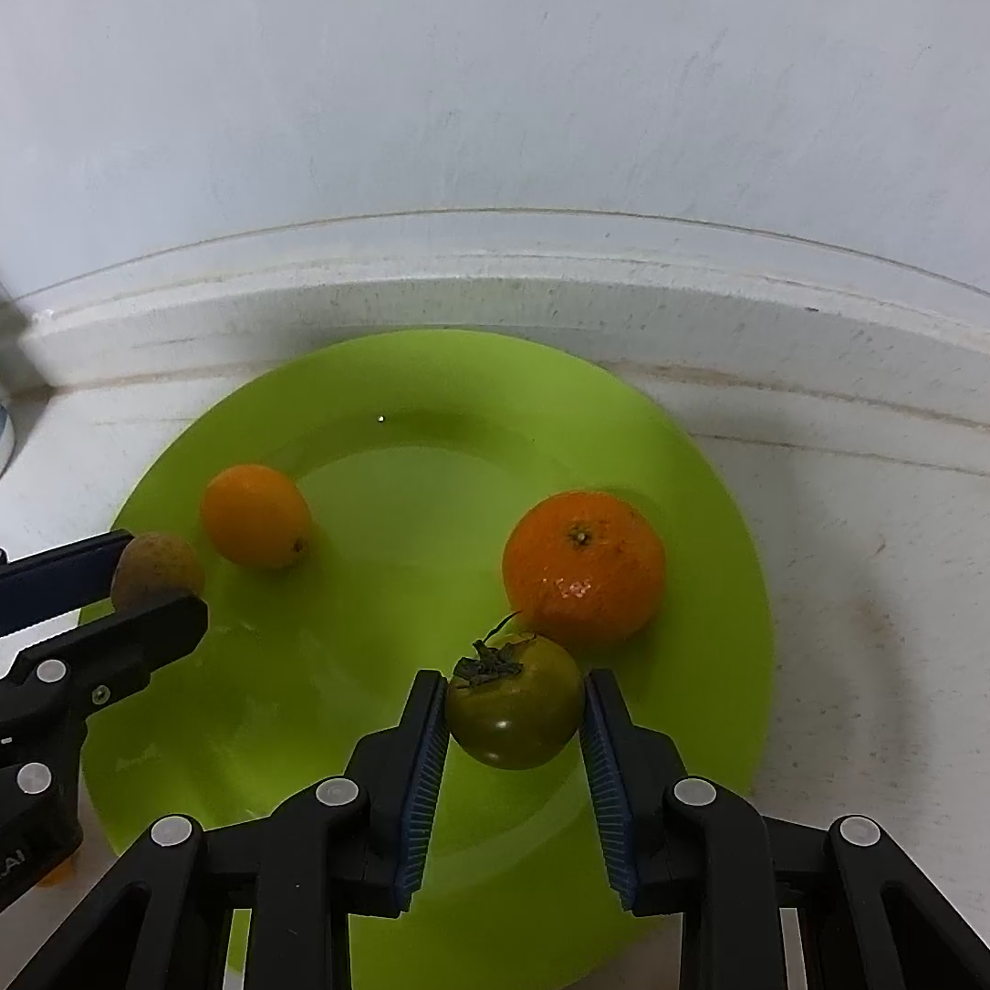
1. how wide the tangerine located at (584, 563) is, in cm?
Close to 4.1 cm.
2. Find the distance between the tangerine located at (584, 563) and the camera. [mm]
Depth: 132 mm.
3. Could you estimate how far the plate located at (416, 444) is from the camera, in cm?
Estimated at 19.1 cm.
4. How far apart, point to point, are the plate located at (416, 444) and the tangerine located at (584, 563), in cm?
Looks like 8.6 cm.
